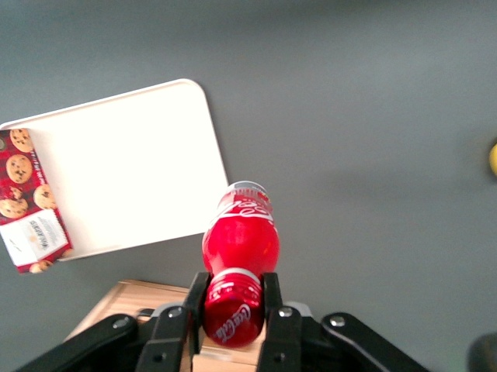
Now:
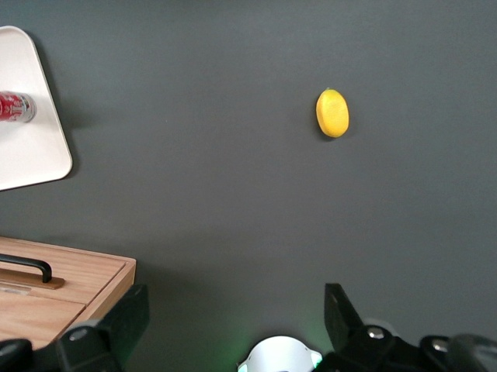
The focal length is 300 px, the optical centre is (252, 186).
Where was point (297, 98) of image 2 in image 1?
[472, 140]
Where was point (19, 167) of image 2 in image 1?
[183, 219]
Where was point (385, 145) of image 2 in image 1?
out of view
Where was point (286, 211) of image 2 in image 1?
[449, 253]
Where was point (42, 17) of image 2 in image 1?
[215, 69]
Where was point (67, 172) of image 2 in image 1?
hidden
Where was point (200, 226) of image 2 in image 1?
[360, 270]
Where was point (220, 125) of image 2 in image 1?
[389, 171]
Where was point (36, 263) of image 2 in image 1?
hidden
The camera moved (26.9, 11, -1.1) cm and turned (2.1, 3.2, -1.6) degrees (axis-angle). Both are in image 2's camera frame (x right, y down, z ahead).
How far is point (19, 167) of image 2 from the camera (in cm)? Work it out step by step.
Match in image 1: (183, 219)
Lens distortion: small
With the camera's turn undone = (183, 219) rotated by (-2.1, -3.2, 1.6) degrees = (164, 229)
Parallax in x = 164 - 19 = 145 px
Pixels from centre = 164 - 252 = -88 px
Depth = (focal length · move right - pixels from centre · move ahead) / parallax = (300 · 26.9 - (-88) · (-1.1)) / 145 = (8070 - 96.8) / 145 = 7973.2 / 145 = 55.0 cm
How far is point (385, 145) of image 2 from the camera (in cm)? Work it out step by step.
Match in image 1: out of view, so can't triangulate
Depth by eye ≈ 56.6 cm
